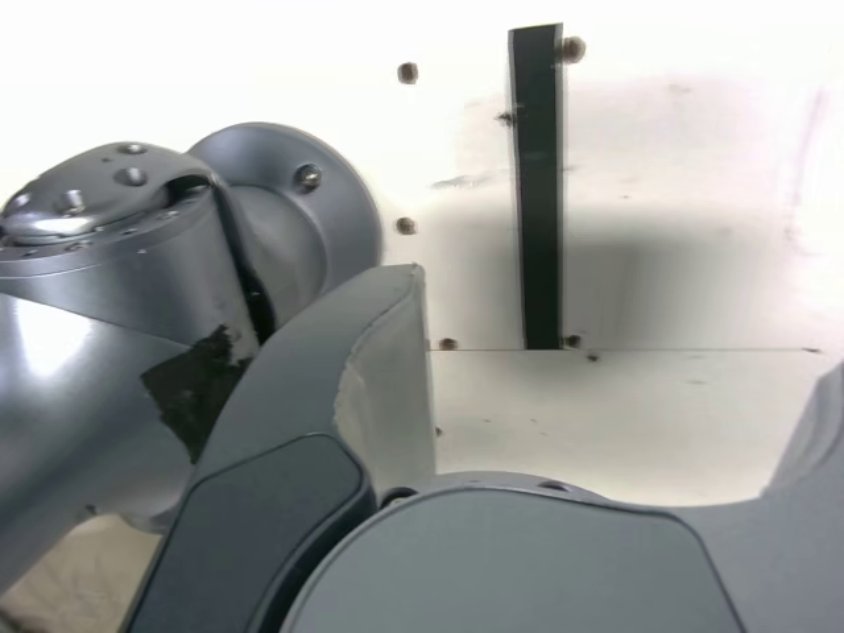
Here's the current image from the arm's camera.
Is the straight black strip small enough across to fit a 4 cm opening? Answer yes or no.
Yes.

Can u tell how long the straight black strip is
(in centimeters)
I make the straight black strip about 14.8 cm.

